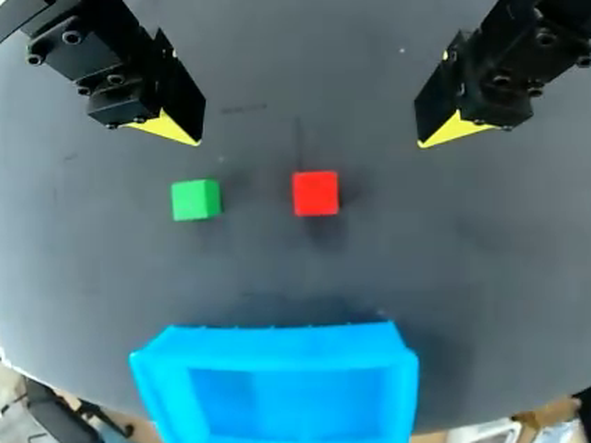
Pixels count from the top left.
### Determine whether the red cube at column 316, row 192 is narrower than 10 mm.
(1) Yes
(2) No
(2) No

